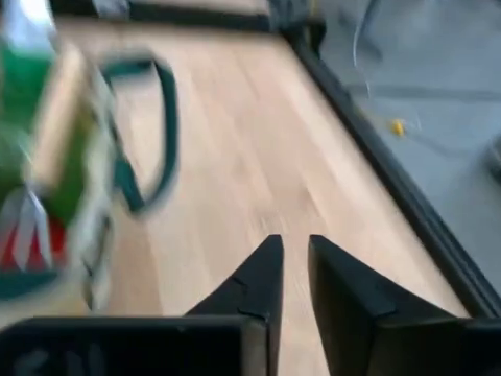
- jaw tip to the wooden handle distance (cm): 19.0
